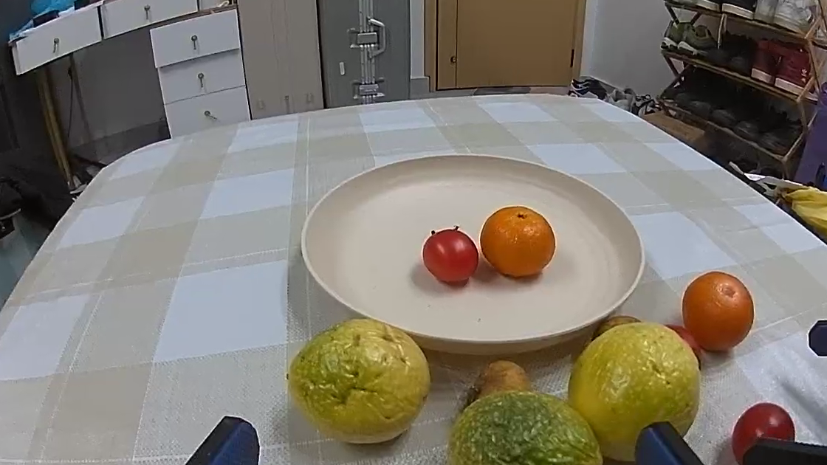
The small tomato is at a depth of 28.1 centimeters.
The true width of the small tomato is 3.7 centimeters.
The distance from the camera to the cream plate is 36.5 centimeters.
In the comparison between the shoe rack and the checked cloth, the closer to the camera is the checked cloth.
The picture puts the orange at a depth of 28.1 centimeters.
